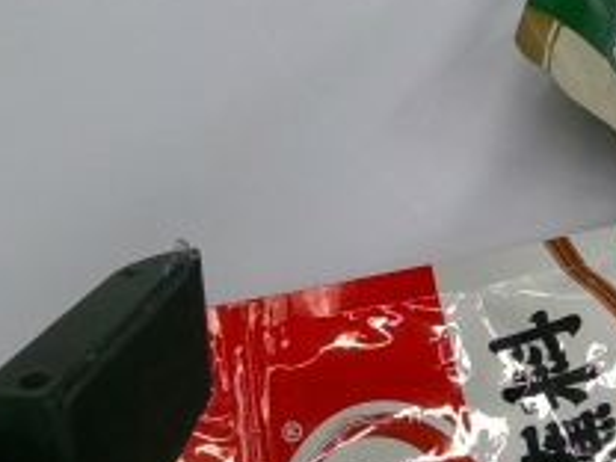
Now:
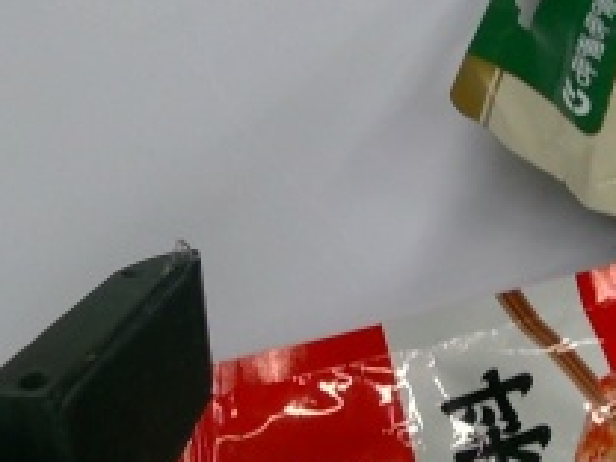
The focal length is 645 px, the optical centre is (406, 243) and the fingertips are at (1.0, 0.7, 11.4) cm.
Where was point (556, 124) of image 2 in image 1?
[608, 78]
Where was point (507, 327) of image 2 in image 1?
[555, 272]
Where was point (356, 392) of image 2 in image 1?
[406, 329]
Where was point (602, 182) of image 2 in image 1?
out of view
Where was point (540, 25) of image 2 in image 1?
out of view
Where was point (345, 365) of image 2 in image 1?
[394, 303]
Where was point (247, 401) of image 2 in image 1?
[297, 333]
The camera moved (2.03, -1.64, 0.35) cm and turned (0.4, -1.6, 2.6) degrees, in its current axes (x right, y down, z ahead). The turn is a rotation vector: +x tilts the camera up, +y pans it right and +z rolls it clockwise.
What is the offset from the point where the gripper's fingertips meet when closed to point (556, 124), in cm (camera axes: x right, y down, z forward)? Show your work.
In image 1: (608, 78)
Lens distortion: small
With the camera's turn undone = (608, 78) rotated by (-0.4, 1.6, -2.6) degrees = (620, 72)
Parallax in x = 620 - 556 = 64 px
Pixels from centre = 620 - 406 = 214 px
Depth = (focal length × move right - pixels from centre × move ahead) / parallax = (645 × 2.03 - 214 × 0.35) / 64 = (1309.35 - 74.9) / 64 = 1234.45 / 64 = 19.3 cm
Right of the camera = (x - centre x) × depth / focal length = (556 - 406) × 19.3 / 645 = 4.5 cm
Down from the camera = (y - centre y) × depth / focal length = (124 - 243) × 19.3 / 645 = -3.6 cm
From the fingertips = (right, down, depth) - fingertips = (4.5, -3.6, 19.3) - (1.0, 0.7, 11.4) = (3.5, -4.3, 7.9) cm
Between the fingers? no
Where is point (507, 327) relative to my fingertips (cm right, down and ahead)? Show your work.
In image 1: (555, 272)
Lens distortion: small
With the camera's turn undone = (555, 272) rotated by (-0.4, 1.6, -2.6) degrees = (575, 269)
Parallax in x = 575 - 507 = 68 px
Pixels from centre = 575 - 406 = 169 px
Depth = (focal length × move right - pixels from centre × move ahead) / parallax = (645 × 2.03 - 169 × 0.35) / 68 = (1309.35 - 59.15) / 68 = 1250.2 / 68 = 18.4 cm
Right of the camera = (x - centre x) × depth / focal length = (507 - 406) × 18.4 / 645 = 2.9 cm
Down from the camera = (y - centre y) × depth / focal length = (327 - 243) × 18.4 / 645 = 2.4 cm
From the fingertips = (right, down, depth) - fingertips = (2.9, 2.4, 18.4) - (1.0, 0.7, 11.4) = (1.9, 1.7, 7.0) cm
Between the fingers? no
